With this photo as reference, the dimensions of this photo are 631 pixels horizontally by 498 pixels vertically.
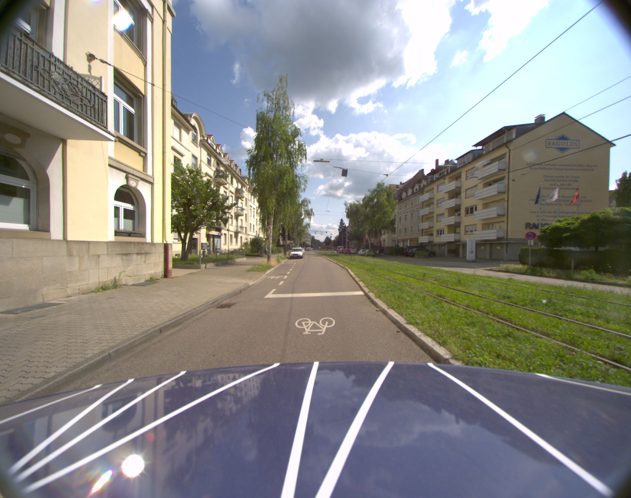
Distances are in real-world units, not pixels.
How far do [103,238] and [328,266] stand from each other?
14.0 m

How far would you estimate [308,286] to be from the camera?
9491mm

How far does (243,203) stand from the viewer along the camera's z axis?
42.5 metres

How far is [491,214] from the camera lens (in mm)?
28357

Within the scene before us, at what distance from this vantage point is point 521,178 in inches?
1048

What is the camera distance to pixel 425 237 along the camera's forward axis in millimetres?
44318

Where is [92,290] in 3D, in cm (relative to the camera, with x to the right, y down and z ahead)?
(-659, 114, 652)

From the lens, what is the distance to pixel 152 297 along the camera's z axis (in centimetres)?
691

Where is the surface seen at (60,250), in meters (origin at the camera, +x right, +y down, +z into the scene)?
(-6.54, -0.03, 5.65)

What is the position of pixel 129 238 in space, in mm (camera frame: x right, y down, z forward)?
(-6872, -458, 8144)

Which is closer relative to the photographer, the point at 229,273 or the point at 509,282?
the point at 509,282

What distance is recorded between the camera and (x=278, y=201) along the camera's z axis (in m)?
18.7

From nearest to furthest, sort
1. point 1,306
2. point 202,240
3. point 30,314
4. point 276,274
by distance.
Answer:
point 1,306, point 30,314, point 276,274, point 202,240

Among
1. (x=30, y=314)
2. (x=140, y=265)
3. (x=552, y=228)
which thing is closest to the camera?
(x=30, y=314)

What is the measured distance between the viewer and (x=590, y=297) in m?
6.97

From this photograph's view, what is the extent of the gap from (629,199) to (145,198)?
54.5 meters

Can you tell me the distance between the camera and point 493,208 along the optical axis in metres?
28.0

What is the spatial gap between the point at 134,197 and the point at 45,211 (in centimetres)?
323

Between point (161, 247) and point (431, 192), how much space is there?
45457 millimetres

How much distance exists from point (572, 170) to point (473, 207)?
35.0ft

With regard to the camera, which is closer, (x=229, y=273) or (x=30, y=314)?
(x=30, y=314)

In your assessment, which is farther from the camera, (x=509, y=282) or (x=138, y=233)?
(x=509, y=282)

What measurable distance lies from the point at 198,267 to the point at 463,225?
37.5 metres
